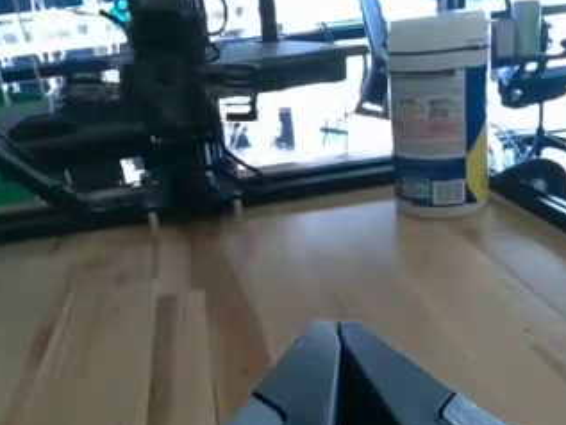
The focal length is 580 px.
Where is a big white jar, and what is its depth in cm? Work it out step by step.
Pixel: (440, 109)
Edges: (390, 113), (486, 113)
Size in the image = 486 - 390 = 96 px
Actual size ≈ 9.9 cm
Distance from the camera = focal length · actual size / size in the image = 580 · 9.9 / 96 = 59.8 cm
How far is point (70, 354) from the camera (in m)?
0.438
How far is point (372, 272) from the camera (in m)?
0.513
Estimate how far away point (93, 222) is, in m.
0.680
